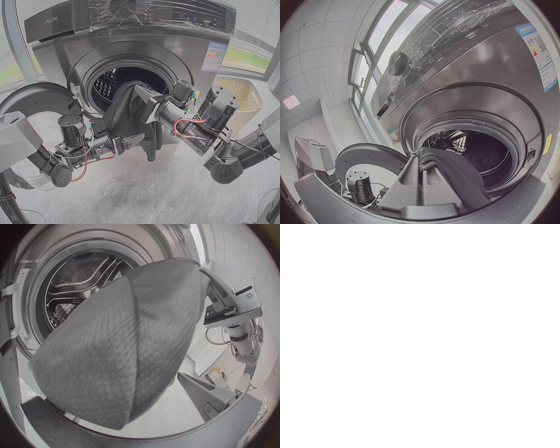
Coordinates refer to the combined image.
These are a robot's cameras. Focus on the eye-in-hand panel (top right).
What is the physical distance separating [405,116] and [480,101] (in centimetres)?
18.9

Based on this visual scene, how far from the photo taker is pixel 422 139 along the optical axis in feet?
0.74

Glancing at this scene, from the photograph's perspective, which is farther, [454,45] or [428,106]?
[428,106]

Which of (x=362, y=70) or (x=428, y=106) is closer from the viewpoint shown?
(x=428, y=106)

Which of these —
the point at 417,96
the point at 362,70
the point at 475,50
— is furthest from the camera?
the point at 362,70

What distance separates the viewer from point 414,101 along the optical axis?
7.38 inches

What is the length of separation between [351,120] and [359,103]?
0.99m

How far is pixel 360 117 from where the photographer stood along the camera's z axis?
317.5 cm

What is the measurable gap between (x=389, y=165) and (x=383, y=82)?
0.31 metres

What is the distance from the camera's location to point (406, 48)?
145 mm

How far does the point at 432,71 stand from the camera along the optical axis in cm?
13.4

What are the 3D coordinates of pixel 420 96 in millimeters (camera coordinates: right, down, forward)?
(1, -35, 172)

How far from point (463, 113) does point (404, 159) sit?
0.28m

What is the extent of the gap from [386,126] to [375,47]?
74.92 inches

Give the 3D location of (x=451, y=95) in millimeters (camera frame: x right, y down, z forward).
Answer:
(58, -31, 139)

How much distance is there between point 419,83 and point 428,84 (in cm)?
2.2

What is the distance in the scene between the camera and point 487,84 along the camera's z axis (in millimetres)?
95

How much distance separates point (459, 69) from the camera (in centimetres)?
11.0

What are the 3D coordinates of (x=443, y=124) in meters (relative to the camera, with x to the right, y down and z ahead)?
(0.050, 0.029, 0.169)

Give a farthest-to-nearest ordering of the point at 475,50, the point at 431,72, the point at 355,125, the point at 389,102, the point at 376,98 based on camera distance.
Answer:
the point at 355,125 > the point at 376,98 > the point at 389,102 > the point at 431,72 > the point at 475,50

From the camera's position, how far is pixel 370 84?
5.851ft

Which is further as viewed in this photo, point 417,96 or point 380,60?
point 380,60

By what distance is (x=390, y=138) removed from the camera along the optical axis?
358 mm
